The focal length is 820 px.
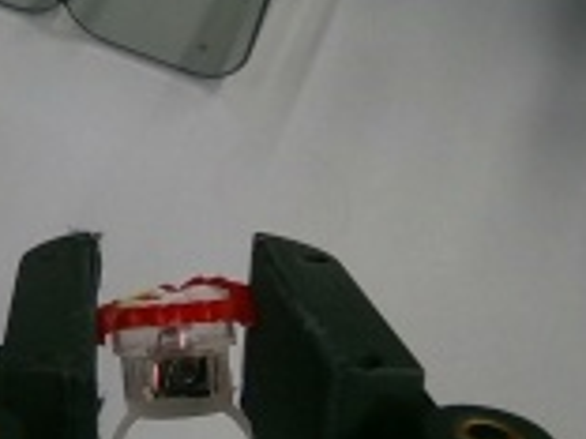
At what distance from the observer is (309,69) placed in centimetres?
27.8

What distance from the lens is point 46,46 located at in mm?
253

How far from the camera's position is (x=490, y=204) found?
269 mm

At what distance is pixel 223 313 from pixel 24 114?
0.561 feet

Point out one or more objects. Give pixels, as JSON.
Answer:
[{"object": "small ring", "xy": [170, 422]}]

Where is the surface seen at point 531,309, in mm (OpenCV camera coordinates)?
(65, 26, 253)

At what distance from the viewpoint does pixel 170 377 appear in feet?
0.300

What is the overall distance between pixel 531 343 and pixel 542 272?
0.025m

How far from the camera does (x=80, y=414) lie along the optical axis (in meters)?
0.072

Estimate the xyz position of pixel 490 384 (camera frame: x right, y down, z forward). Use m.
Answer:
(0.051, 0.045, 0.237)

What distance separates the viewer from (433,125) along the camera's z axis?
10.98 inches

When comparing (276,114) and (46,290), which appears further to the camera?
(276,114)

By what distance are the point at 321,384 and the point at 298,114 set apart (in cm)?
19.9

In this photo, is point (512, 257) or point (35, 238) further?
point (512, 257)

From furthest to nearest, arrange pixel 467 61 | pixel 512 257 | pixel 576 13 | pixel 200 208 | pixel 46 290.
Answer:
pixel 576 13 > pixel 467 61 > pixel 512 257 > pixel 200 208 > pixel 46 290

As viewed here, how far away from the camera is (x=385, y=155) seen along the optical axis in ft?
0.877

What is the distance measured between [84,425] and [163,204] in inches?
6.58

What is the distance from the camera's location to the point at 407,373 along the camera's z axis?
7.3 centimetres
